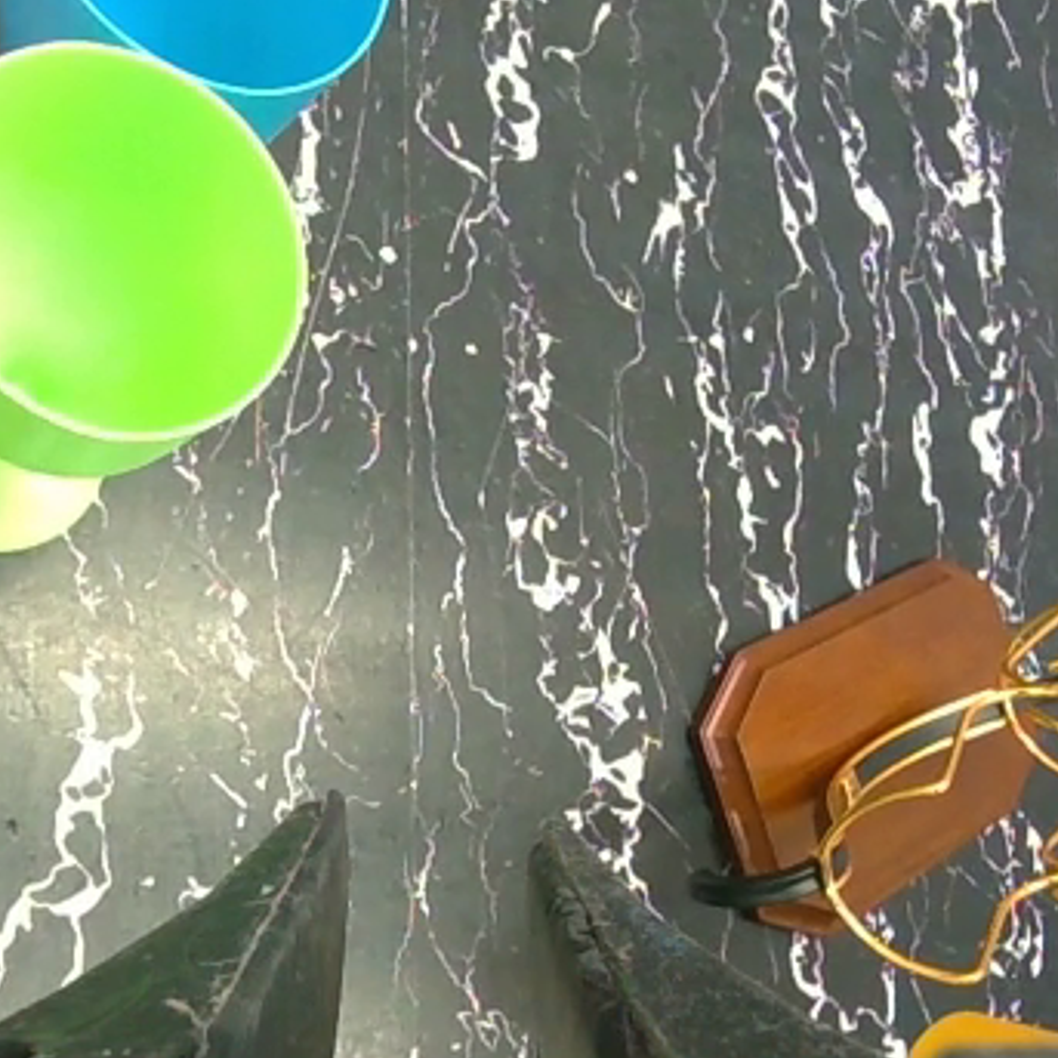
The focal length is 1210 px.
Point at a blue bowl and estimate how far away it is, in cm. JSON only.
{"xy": [266, 16], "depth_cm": 31.4}
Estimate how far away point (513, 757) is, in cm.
48.2
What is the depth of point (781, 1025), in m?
0.083
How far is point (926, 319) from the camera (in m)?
0.628
